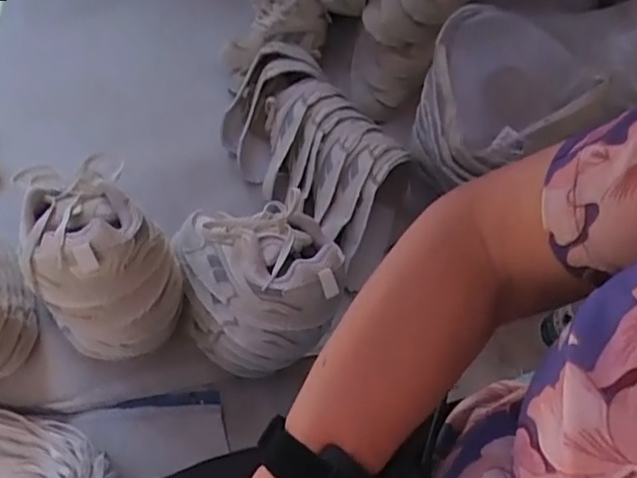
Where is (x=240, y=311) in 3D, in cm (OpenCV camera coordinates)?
(-8.6, 8.0, 63.3)

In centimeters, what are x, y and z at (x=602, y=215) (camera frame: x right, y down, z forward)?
(11.9, -1.0, 24.2)

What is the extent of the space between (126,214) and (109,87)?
63.6 cm

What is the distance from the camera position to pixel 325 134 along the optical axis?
2.910 feet

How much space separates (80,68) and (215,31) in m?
0.288

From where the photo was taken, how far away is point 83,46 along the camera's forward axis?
108.8cm

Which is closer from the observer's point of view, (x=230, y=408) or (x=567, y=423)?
(x=567, y=423)

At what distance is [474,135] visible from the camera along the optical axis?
2.875 feet

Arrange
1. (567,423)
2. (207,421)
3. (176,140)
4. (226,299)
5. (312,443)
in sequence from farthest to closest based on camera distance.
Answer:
(176,140) > (207,421) > (226,299) > (312,443) > (567,423)

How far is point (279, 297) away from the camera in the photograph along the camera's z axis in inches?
23.52

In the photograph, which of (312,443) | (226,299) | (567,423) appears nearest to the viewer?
(567,423)

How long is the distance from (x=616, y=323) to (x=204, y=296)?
21.14 inches

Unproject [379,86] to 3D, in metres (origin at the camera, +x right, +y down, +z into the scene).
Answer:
(0.117, -0.291, 1.096)

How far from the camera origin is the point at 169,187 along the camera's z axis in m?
1.108

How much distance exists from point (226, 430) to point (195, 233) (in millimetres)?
263

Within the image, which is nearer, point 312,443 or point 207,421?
point 312,443

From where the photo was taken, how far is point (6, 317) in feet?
2.198

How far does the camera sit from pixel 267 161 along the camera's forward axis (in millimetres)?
966

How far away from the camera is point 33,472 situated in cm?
64.2

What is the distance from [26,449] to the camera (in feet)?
2.182

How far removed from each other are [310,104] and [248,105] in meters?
0.122

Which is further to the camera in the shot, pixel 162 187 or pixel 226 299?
pixel 162 187

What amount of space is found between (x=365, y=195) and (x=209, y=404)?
0.365m
